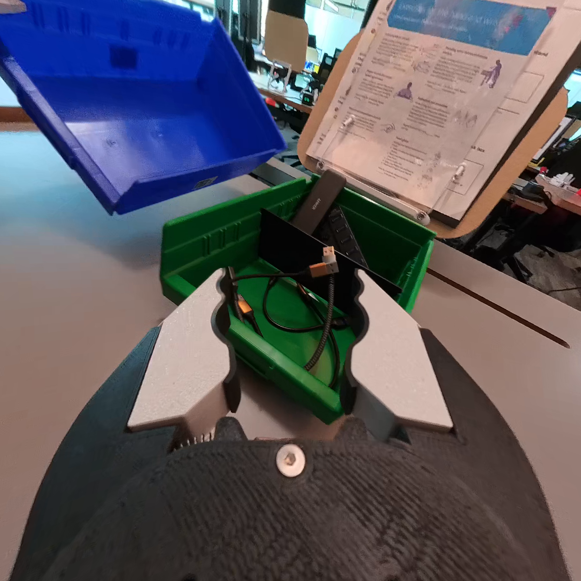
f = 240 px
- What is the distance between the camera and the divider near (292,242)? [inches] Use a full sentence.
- The camera is separated from the divider near (292,242) by 12 inches.
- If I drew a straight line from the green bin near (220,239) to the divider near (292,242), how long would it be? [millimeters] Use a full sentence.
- The distance separating the green bin near (220,239) and the divider near (292,242) is roughly 91 millimeters.
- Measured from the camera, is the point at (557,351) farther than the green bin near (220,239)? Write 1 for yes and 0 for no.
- 1
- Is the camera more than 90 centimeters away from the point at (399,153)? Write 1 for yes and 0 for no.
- 0
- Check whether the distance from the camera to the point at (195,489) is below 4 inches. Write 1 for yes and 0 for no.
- 1
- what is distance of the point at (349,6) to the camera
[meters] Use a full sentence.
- Along the camera's viewing axis, the point at (349,6) is 4.47 meters out.
